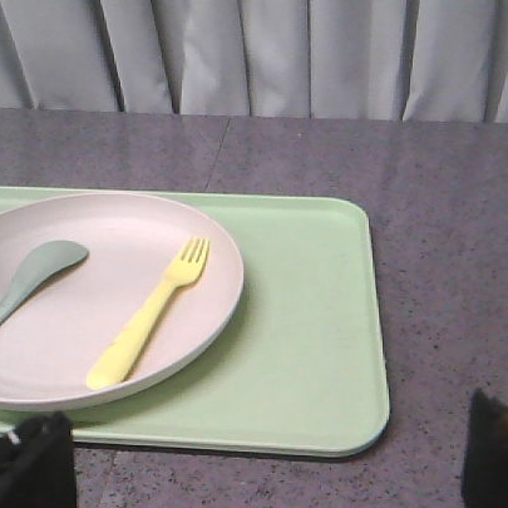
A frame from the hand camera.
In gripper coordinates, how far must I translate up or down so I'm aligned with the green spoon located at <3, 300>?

9.2cm down

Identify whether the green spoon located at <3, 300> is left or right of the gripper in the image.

left

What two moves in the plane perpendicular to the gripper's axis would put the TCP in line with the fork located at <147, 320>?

7.6cm left, 9.6cm down

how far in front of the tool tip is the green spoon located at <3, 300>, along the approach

30.7cm

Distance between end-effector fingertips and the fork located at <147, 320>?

30.8cm

